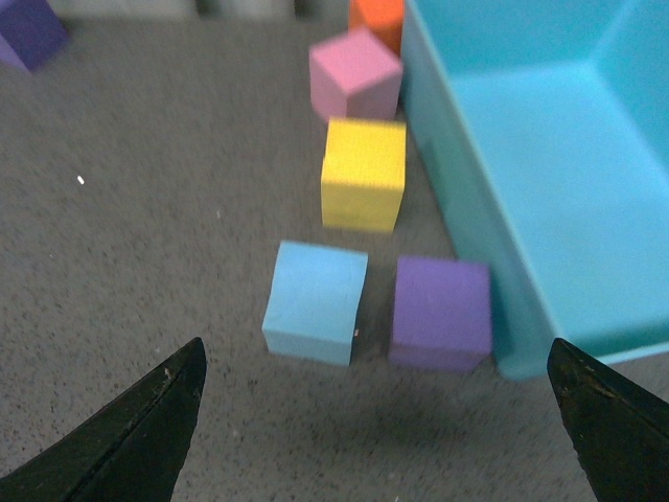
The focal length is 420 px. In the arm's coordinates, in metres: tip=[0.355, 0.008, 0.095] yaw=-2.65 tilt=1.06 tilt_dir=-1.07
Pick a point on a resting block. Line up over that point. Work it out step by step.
Resting block: at (353, 70)
Spot straight below the gripper: (346, 444)
Gap right in the image ≈ 0.004 m
Gap up in the image ≈ 0.269 m
Image right, in the arm's axes = (cos(yaw), sin(yaw)) = (cos(-2.65), sin(-2.65)) = (-0.882, -0.472)
Image up, in the arm's axes = (-sin(yaw), cos(yaw)) = (0.472, -0.882)
Move = gap right * image right + gap up * image up = 0.004 * (-0.882, -0.472) + 0.269 * (0.472, -0.882) = (0.123, -0.239) m
Goal = tip + move = (0.355, 0.008) + (0.123, -0.239) = (0.478, -0.231) m
Length of the move = sqrt(0.123^2 + (-0.239)^2) = 0.269 m
Already lined up (within 0.02 m)? 0.269 >= 0.02, so no
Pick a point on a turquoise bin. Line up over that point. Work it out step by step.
Turquoise bin: at (535, 99)
Spot straight below the gripper: (346, 444)
Gap right in the image ≈ 0.187 m
Gap up in the image ≈ 0.312 m
Image right, in the arm's axes = (cos(yaw), sin(yaw)) = (cos(-2.65), sin(-2.65)) = (-0.882, -0.472)
Image up, in the arm's axes = (-sin(yaw), cos(yaw)) = (0.472, -0.882)
Move = gap right * image right + gap up * image up = 0.187 * (-0.882, -0.472) + 0.312 * (0.472, -0.882) = (-0.018, -0.363) m
Goal = tip + move = (0.355, 0.008) + (-0.018, -0.363) = (0.337, -0.355) m
Length of the move = sqrt((-0.018)^2 + (-0.363)^2) = 0.363 m
Already lined up (within 0.02 m)? 0.363 >= 0.02, so no
